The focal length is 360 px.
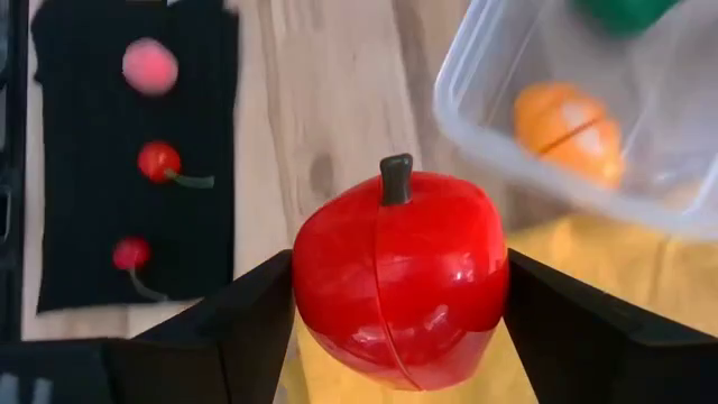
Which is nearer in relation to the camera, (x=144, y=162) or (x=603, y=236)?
(x=603, y=236)

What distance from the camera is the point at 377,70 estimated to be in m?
0.243

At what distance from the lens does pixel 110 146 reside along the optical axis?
25.5cm

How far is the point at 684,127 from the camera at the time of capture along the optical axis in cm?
20.1

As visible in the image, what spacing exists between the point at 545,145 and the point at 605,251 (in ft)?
0.212

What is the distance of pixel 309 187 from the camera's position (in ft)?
0.791

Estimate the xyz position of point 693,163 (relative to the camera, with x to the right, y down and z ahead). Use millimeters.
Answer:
(180, -22, 198)

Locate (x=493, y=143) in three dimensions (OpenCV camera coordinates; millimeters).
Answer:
(77, -36, 221)

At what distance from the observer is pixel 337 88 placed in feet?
0.810

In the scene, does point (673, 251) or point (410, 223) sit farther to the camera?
point (673, 251)

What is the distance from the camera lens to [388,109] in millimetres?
238

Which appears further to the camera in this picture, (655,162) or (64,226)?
(64,226)

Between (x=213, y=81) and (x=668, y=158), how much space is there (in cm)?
29.2

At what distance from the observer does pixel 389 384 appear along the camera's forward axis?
3.69 inches

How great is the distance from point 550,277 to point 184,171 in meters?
0.242

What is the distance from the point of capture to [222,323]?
64mm

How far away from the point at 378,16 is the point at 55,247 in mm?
278
